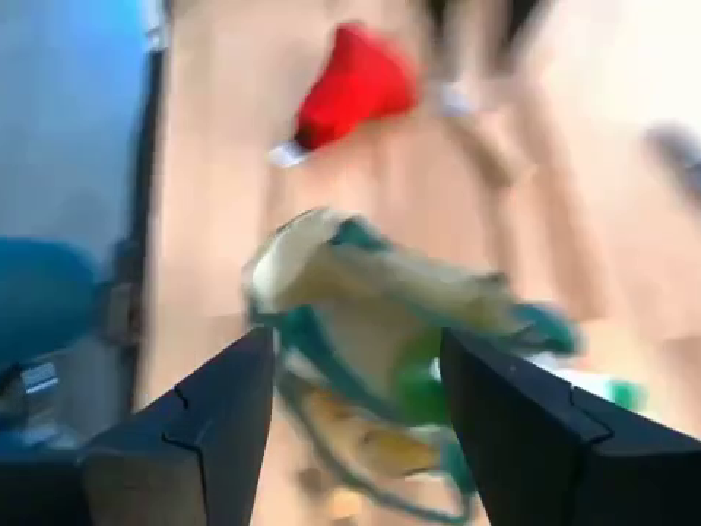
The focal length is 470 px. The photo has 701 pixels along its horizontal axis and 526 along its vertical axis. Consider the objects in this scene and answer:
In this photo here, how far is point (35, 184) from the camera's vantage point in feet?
4.798

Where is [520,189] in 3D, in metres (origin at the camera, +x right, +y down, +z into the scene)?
(0.164, -0.072, 0.468)

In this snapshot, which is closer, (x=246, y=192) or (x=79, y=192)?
(x=246, y=192)

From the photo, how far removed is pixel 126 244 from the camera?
418 millimetres

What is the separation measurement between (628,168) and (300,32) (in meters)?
0.375

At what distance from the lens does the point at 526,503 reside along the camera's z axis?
7.3cm

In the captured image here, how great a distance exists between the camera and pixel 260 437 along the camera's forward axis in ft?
0.292

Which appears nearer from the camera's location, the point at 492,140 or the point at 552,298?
the point at 552,298

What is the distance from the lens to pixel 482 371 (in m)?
0.084

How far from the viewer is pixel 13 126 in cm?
153.3

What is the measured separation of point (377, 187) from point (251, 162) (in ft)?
0.425

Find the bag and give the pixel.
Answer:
(377, 329)

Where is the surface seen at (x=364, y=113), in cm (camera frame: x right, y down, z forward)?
(1.3, -14.7, 46.5)

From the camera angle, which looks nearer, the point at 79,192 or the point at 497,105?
the point at 497,105

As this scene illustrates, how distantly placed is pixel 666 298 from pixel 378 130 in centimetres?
30.8

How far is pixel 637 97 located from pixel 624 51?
60 mm

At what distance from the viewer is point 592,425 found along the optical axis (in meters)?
0.064

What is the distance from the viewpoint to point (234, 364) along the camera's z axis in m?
0.082
